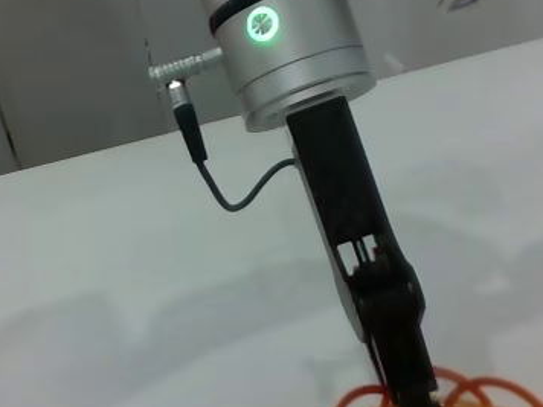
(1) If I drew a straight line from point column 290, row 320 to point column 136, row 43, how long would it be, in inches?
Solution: about 63 inches
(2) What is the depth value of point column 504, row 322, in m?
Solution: about 0.50 metres
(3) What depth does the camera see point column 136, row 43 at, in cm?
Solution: about 203 centimetres
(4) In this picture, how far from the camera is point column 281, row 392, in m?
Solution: about 0.47 metres
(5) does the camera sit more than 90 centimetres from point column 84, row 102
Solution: yes
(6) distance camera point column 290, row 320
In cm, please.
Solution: about 52 centimetres
